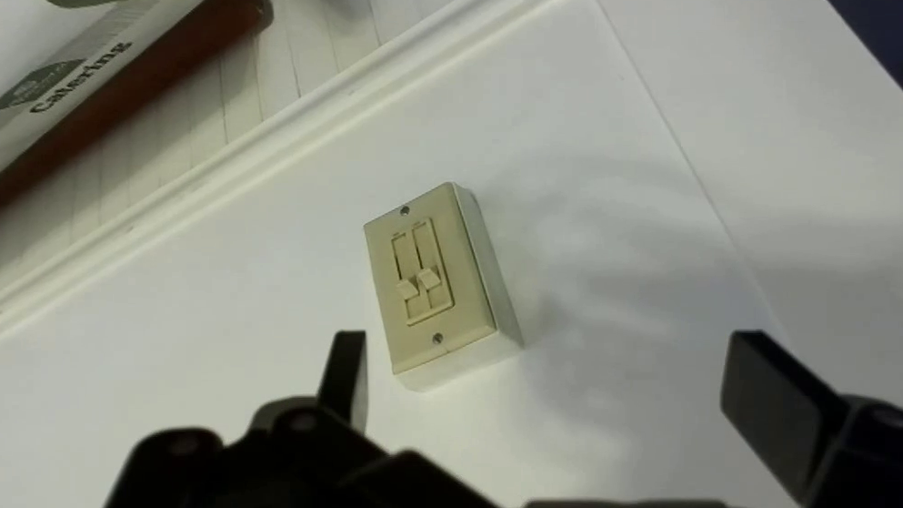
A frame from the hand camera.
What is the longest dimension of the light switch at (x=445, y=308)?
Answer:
Roughly 11.8 centimeters.
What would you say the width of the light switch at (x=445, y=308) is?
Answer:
My estimate is 8.0 centimeters.
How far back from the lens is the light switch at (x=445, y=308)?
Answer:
The light switch at (x=445, y=308) sits about 40.6 centimeters away.
